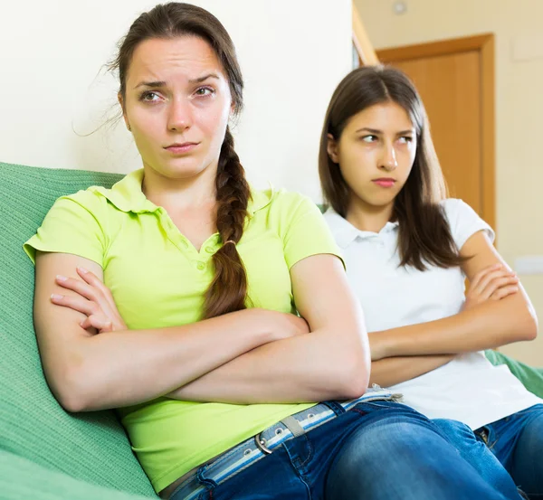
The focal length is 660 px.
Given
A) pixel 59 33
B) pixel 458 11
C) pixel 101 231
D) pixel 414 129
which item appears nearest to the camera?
pixel 101 231

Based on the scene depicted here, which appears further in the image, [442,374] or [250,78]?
[250,78]

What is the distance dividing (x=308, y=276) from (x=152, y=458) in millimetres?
376

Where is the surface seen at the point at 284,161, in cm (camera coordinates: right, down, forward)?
(4, -28, 213)

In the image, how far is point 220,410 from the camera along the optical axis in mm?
989

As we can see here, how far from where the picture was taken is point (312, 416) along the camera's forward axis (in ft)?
3.22

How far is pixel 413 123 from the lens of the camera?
1646 mm

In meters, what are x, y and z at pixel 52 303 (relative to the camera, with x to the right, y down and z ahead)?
(-0.32, 0.08, 0.96)

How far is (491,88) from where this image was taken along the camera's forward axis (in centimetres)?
444

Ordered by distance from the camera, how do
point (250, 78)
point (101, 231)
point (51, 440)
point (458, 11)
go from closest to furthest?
point (51, 440), point (101, 231), point (250, 78), point (458, 11)

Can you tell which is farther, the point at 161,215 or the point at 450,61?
the point at 450,61

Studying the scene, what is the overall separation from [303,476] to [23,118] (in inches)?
31.2

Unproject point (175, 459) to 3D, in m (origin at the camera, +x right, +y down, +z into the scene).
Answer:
(-0.14, 0.31, 0.98)

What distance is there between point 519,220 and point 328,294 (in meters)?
3.60

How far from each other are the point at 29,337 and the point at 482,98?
4142mm

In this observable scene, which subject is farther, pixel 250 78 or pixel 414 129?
pixel 250 78

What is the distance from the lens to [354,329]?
104cm

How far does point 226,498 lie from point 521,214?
12.7ft

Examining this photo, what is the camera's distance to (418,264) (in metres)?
1.51

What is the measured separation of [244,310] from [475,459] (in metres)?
0.51

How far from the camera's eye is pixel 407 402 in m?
1.37

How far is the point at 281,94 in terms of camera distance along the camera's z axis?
212cm

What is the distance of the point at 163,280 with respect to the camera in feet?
3.43
